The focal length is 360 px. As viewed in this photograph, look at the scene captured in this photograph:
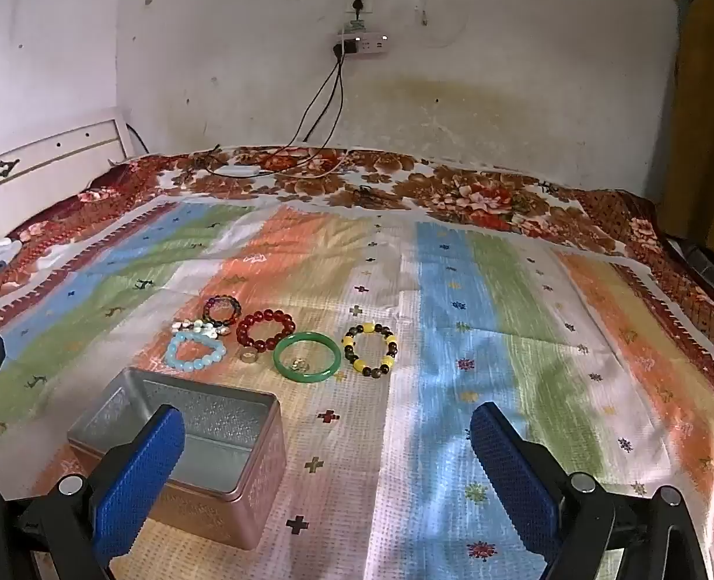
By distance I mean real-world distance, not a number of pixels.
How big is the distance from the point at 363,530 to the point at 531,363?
0.300m

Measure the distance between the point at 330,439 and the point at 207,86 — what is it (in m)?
1.263

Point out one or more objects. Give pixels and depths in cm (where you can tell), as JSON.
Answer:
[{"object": "yellow-and-black bead bracelet", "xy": [370, 350]}, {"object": "open metal tin", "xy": [270, 427], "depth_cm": 21.8}, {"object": "red bead bracelet", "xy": [266, 329]}, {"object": "small ring", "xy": [248, 356]}, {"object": "green bangle", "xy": [305, 364]}, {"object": "pale blue bead bracelet", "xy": [195, 350]}]

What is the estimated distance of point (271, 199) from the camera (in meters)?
0.880

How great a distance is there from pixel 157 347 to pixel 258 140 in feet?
3.241

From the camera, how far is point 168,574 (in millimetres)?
156

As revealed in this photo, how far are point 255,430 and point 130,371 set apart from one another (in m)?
0.117

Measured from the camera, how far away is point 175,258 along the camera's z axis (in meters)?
0.581

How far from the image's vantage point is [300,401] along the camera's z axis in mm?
332

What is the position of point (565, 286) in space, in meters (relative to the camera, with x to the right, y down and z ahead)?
(0.400, -0.013, 0.605)

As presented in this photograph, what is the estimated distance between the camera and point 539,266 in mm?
667

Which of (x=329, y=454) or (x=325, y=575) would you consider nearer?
(x=325, y=575)

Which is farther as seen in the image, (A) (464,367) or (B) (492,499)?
(A) (464,367)

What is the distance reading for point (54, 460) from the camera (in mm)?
206

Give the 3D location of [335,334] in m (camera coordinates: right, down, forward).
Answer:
(-0.025, 0.053, 0.424)

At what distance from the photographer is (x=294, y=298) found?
0.478m

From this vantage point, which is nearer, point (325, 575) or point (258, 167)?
point (325, 575)

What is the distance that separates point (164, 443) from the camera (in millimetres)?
83
